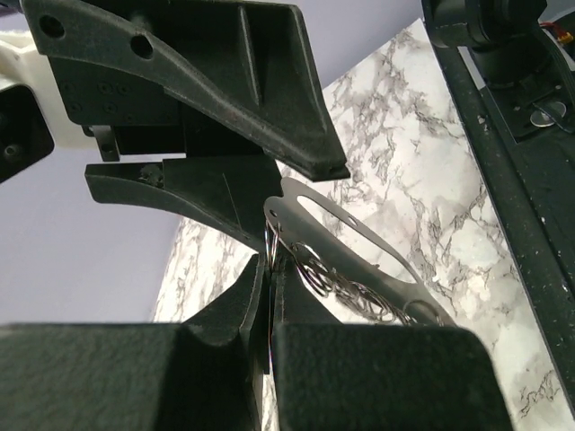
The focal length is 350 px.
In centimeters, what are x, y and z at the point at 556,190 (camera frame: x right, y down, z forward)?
(24.5, -2.7, 32.1)

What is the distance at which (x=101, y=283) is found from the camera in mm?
740

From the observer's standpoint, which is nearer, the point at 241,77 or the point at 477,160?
the point at 241,77

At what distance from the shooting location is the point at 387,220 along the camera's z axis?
444 millimetres

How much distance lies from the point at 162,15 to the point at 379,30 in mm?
639

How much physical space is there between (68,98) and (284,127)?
0.340ft

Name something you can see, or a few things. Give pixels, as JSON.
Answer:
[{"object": "flat oval keyring", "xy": [377, 256]}]

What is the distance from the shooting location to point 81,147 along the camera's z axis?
18.8cm

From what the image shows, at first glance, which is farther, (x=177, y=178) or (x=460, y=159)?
(x=460, y=159)

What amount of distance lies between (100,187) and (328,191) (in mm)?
410

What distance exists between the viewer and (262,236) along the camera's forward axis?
157 mm

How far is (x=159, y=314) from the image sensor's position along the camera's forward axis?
76.3 cm

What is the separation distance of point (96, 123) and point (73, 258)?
0.67 m

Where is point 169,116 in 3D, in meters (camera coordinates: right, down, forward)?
(-0.059, -0.050, 0.170)

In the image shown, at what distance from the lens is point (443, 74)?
19.91 inches

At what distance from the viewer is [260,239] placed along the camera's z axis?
0.15m

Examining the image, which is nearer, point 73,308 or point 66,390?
point 66,390

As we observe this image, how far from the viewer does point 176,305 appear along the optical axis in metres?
0.73
